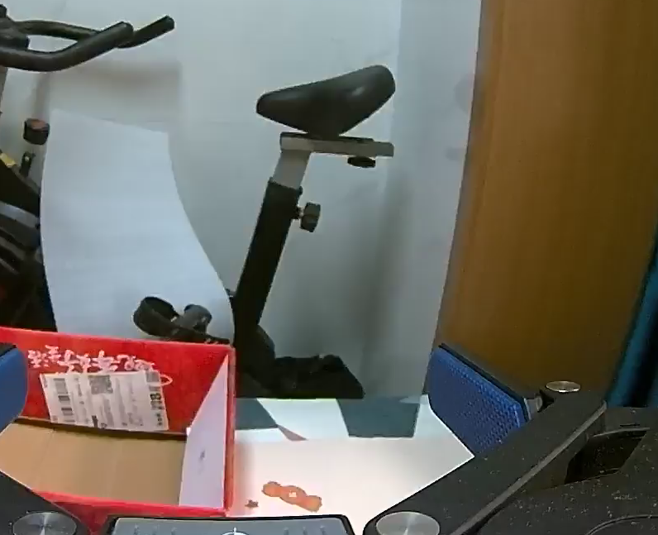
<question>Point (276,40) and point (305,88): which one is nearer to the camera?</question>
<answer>Point (305,88) is closer.</answer>
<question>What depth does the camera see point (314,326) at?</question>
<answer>Its depth is about 1.53m.</answer>
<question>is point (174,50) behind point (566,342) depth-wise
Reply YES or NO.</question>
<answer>YES</answer>
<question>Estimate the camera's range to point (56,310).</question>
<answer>Roughly 1.01m from the viewpoint.</answer>
